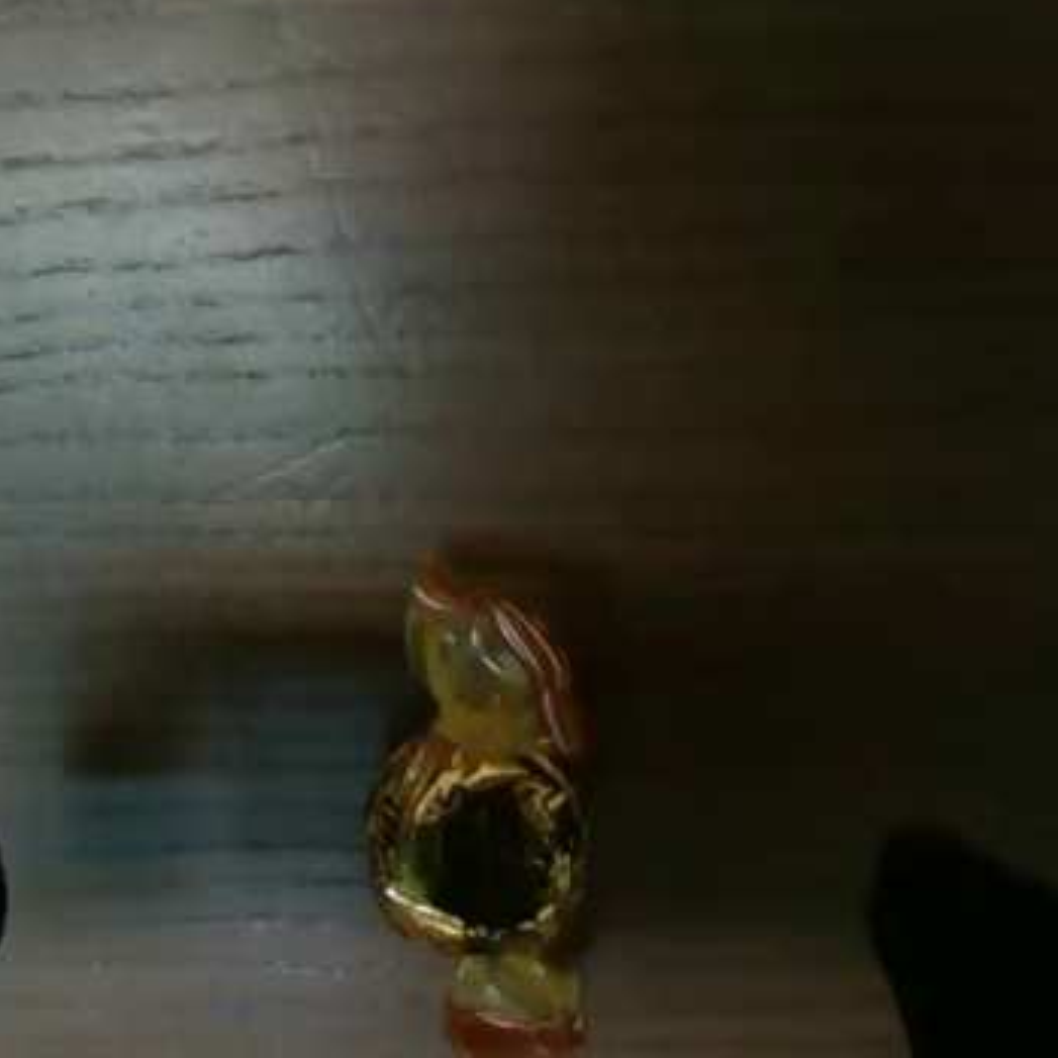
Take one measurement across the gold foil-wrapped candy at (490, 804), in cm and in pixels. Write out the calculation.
True size: about 2.0 cm
Edge pixels: (371, 804), (577, 804)
Size in pixels = 577 - 371 = 206 px
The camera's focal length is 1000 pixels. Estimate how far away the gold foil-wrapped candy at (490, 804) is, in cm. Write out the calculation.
Depth = focal length * true size / size in pixels = 1000 * 2.0 / 206 = 9.7 cm
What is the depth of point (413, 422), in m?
0.100
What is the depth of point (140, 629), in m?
0.106
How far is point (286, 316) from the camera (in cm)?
9.8
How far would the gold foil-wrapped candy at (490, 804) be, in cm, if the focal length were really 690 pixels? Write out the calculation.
Depth = focal length * true size / size in pixels = 690 * 2.0 / 206 = 6.7 cm
